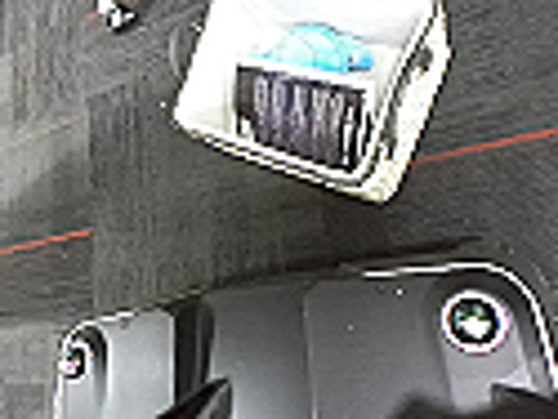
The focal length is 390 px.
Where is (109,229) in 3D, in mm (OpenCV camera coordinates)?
(-418, 50, 978)

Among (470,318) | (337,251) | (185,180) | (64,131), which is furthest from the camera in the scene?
(64,131)

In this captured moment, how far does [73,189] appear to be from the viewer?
1.057m

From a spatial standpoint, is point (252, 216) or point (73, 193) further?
point (73, 193)

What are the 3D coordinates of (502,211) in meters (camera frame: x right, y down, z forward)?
(0.346, 0.004, 0.590)

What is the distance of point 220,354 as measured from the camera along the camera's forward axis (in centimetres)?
51.7

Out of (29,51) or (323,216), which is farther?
(29,51)

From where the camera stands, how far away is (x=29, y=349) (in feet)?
3.482

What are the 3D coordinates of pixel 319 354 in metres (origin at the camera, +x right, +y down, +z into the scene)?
(0.044, 0.157, 0.419)

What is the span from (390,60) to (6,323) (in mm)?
1211

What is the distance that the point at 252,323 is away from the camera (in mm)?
510

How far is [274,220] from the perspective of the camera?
2.532ft

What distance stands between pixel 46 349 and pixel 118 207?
430mm

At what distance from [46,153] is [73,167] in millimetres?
131

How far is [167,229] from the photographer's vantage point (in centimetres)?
89.3

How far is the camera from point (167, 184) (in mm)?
909

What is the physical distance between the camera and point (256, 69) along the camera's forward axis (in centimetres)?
66.0

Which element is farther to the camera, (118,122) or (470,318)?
(118,122)

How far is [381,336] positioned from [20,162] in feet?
3.970

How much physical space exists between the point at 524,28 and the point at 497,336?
52.3 cm

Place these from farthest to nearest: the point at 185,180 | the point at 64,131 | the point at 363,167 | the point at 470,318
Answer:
the point at 64,131 → the point at 185,180 → the point at 363,167 → the point at 470,318

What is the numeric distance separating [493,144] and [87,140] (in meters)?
0.966

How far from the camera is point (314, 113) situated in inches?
24.82
